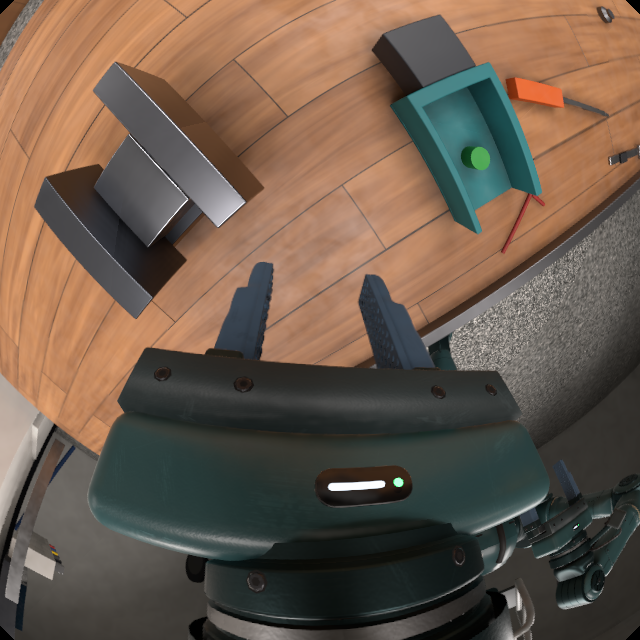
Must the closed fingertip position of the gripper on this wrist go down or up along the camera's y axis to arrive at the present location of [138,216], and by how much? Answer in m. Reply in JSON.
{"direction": "up", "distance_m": 0.093}

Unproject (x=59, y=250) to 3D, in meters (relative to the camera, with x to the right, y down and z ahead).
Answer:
(-0.512, -0.137, 0.332)

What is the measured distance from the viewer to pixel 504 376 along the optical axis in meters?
1.96

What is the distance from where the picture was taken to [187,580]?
273.2cm

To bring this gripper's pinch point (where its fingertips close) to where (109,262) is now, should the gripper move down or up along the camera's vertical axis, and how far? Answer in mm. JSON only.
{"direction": "up", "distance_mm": 38}

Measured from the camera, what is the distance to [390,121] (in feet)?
0.92

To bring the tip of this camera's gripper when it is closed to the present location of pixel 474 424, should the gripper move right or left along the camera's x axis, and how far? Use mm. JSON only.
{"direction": "right", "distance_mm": 43}

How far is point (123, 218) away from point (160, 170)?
74 mm

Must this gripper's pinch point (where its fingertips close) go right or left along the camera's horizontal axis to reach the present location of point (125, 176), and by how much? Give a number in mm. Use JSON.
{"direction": "left", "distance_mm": 207}

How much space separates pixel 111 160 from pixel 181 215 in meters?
0.11

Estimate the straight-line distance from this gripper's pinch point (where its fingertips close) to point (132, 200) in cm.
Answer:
23.9

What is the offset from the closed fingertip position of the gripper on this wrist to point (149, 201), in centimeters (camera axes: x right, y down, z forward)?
(-17.9, -10.5, 7.2)

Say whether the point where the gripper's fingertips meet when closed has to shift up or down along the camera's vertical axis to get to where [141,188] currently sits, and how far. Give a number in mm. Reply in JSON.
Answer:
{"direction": "up", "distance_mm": 118}

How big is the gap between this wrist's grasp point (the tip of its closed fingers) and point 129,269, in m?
0.21

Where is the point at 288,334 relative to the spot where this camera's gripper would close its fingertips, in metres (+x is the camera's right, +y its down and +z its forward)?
(-0.055, 0.047, 0.321)

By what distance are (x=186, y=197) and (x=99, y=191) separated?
0.394 feet

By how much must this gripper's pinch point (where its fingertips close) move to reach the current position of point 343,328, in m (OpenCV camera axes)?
(0.043, 0.036, 0.319)

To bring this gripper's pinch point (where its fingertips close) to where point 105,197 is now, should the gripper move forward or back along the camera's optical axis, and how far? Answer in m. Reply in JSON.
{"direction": "forward", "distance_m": 0.059}

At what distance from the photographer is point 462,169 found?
0.31m

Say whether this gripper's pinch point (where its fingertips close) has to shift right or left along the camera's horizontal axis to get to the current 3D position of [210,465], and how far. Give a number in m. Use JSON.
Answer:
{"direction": "left", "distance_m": 0.019}
